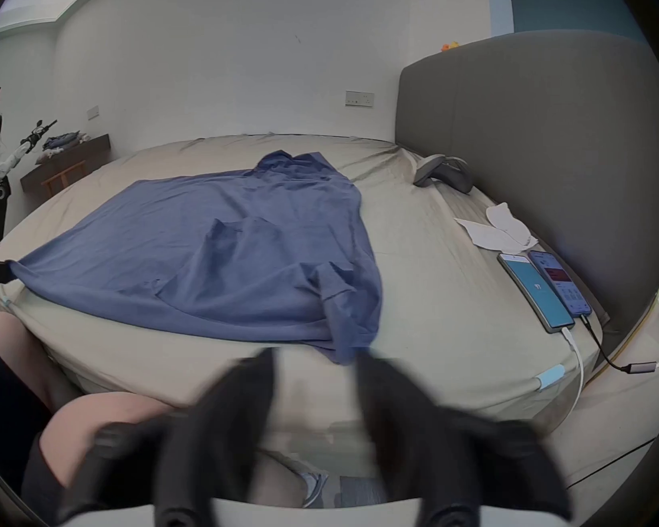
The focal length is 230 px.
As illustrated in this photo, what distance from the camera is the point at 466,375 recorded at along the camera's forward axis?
164mm

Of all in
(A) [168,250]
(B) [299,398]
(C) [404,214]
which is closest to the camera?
(B) [299,398]

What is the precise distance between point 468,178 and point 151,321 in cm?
71.5

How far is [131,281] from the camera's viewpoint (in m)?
0.215

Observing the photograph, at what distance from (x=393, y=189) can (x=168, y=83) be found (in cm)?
166.2

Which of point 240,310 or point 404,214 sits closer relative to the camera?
point 240,310

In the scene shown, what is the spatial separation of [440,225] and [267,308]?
1.063 feet

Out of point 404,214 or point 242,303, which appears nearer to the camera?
point 242,303

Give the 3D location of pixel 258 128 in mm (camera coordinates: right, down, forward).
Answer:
(-450, -867, 1241)

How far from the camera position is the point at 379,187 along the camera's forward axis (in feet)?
1.643

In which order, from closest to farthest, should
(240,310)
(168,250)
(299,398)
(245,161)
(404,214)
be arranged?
(299,398) < (240,310) < (168,250) < (404,214) < (245,161)

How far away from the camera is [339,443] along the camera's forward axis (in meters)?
0.113

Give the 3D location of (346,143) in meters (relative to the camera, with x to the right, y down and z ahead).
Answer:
(0.090, -0.597, 1.031)

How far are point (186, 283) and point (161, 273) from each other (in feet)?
0.175

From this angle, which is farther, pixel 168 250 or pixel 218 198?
pixel 218 198

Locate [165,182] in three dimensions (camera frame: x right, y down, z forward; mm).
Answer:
(-473, -231, 515)

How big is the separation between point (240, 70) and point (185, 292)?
1.493m

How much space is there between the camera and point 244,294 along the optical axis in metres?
0.211

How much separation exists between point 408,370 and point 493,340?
0.354 ft

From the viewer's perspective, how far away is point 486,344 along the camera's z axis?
0.189 metres

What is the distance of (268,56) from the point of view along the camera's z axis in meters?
0.952

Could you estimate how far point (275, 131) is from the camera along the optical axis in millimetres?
1266

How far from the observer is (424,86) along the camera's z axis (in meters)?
0.765
